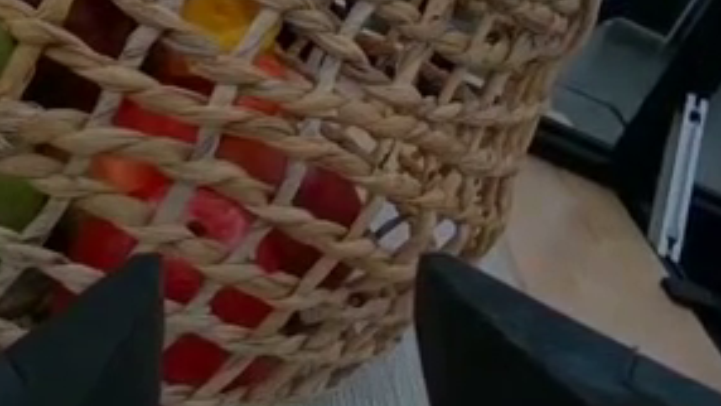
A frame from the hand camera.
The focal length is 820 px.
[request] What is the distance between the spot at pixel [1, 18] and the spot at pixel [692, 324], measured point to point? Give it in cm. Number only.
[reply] 55.2
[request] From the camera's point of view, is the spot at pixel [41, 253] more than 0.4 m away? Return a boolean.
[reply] false
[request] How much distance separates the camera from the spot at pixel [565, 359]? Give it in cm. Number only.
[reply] 7.9
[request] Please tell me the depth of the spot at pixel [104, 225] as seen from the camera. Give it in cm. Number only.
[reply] 20.0
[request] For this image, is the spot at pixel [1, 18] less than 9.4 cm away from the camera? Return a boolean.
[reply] false
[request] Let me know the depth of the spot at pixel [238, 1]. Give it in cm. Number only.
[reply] 20.1
